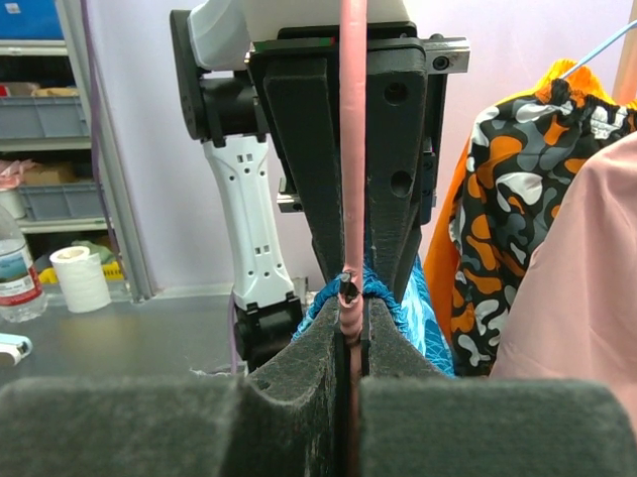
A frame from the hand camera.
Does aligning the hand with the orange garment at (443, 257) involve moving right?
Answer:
yes
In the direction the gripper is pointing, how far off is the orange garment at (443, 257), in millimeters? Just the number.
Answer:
205
